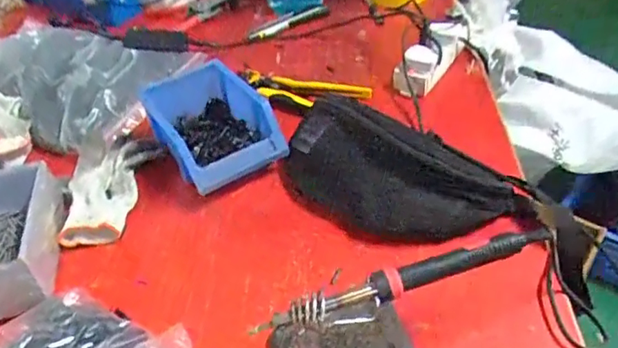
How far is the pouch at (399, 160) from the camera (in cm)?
58.7
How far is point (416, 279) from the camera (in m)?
0.407
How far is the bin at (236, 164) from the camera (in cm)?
67.7
